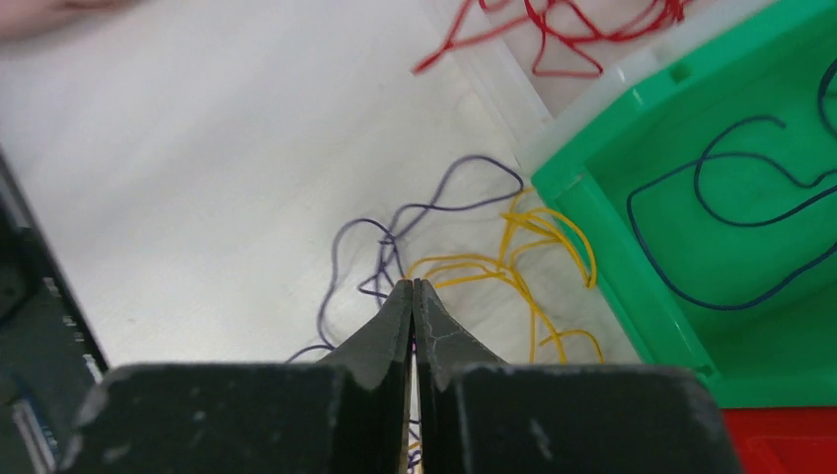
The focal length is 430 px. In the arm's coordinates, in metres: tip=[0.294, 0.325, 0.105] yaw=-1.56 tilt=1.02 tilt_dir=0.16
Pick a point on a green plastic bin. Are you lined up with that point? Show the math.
Green plastic bin: pixel (759, 351)
Where the gripper would land if lowered straight down: (453, 287)
Offset right in the image: about 0.127 m
Offset up in the image: about -0.024 m
Image right, in the arm's axes = (cos(yaw), sin(yaw)) = (cos(-1.56), sin(-1.56)) = (0.011, -1.000)
Image up, in the arm's axes = (-sin(yaw), cos(yaw)) = (1.000, 0.011)
Move = offset right * image right + offset up * image up = 0.127 * (0.011, -1.000) + (-0.024) * (1.000, 0.011) = (-0.023, -0.127) m
Goal = tip + move = (0.294, 0.325) + (-0.023, -0.127) = (0.271, 0.198) m
Distance to move = sqrt((-0.023)^2 + (-0.127)^2) = 0.129 m
Lined up (within 0.02 m)? 0.129 >= 0.02, so no
